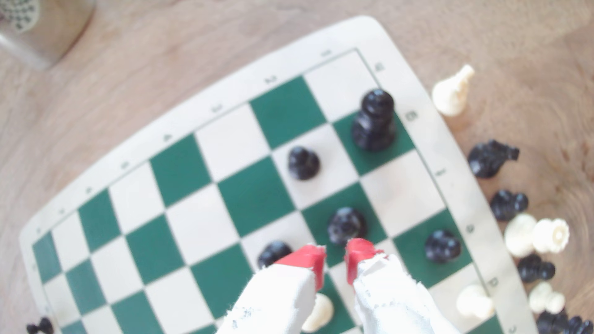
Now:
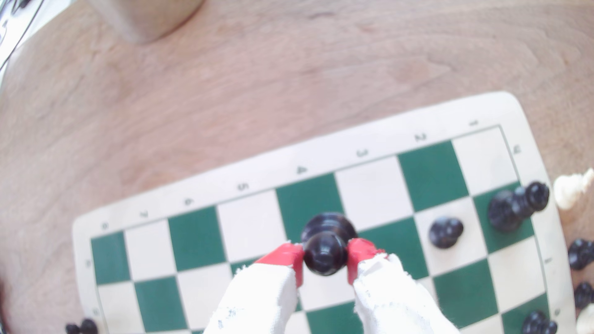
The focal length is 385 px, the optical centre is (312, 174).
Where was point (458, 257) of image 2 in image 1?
[324, 185]
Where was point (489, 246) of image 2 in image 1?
[359, 168]
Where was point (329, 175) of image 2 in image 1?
[190, 136]
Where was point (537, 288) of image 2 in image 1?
[434, 205]
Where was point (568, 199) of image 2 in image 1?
[450, 103]
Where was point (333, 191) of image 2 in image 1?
[196, 149]
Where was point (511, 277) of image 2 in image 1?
[398, 198]
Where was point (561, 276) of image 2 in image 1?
[464, 187]
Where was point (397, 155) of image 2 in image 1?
[249, 102]
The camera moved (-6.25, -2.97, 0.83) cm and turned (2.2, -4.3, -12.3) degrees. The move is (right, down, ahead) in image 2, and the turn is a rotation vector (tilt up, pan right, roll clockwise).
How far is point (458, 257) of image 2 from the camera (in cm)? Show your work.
Same point in image 1: (324, 185)
Lens distortion: too large to triangulate
Estimated depth ≈ 20.3 cm
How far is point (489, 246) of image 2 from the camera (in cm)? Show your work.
Same point in image 1: (359, 168)
Lens distortion: too large to triangulate
Estimated depth ≈ 20.1 cm
